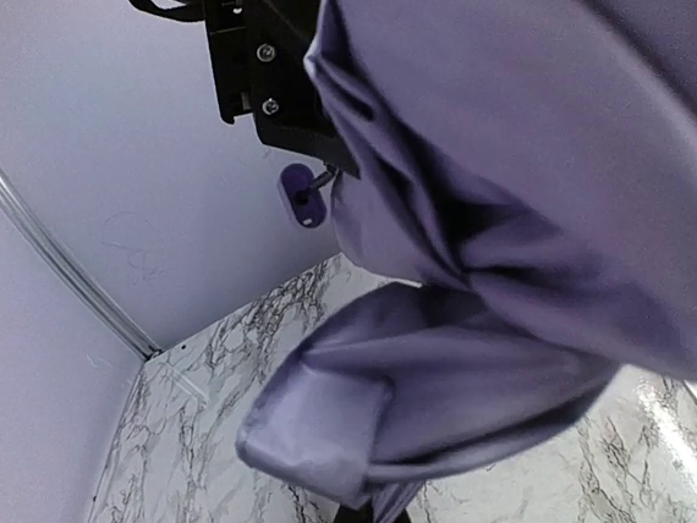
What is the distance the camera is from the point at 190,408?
1.698ft

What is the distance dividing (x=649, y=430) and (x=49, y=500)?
0.726m

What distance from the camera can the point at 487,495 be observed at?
236mm

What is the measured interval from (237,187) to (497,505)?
0.554 m

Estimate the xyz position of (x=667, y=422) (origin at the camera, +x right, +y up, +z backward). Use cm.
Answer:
(20.5, -10.2, -19.6)

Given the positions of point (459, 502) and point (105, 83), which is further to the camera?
point (105, 83)

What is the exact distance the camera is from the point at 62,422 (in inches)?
21.16

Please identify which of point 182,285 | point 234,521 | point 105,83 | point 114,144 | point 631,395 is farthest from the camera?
point 182,285

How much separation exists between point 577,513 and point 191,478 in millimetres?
398

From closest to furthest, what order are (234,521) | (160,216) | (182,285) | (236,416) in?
1. (234,521)
2. (236,416)
3. (160,216)
4. (182,285)

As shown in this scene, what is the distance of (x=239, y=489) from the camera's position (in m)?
0.358

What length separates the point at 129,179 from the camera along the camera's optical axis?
59.7 centimetres

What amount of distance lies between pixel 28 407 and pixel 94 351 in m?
0.200

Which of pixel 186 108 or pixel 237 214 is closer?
pixel 186 108

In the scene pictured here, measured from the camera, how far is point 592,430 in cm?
22.6

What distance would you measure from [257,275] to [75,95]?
1.433 feet

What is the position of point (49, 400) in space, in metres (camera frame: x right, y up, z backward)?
(-0.500, -0.222, -0.536)

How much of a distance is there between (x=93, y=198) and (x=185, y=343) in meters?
0.298

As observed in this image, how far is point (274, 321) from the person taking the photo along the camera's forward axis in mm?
562

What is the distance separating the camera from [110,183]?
596 mm

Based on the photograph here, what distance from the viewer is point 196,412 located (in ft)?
1.643

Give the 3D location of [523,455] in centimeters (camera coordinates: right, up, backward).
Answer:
(11.9, -13.2, -24.3)

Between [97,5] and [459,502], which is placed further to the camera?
[97,5]
